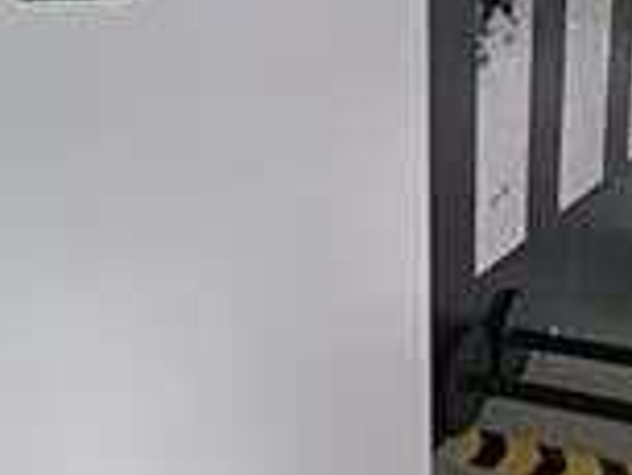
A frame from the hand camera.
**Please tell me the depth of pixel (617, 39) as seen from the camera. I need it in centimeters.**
Seen from the camera, pixel (617, 39) lies at a depth of 354.3 centimeters.

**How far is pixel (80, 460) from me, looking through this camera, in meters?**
Along the camera's viewing axis, pixel (80, 460) is 0.411 meters out.

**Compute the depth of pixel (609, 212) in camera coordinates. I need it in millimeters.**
In camera coordinates, pixel (609, 212) has a depth of 3850 millimeters.

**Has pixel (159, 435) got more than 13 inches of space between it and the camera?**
Yes

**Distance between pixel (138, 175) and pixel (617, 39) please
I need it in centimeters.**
A string stretched from pixel (138, 175) to pixel (617, 39) would measure 348.3 centimeters.

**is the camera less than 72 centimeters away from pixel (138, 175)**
Yes

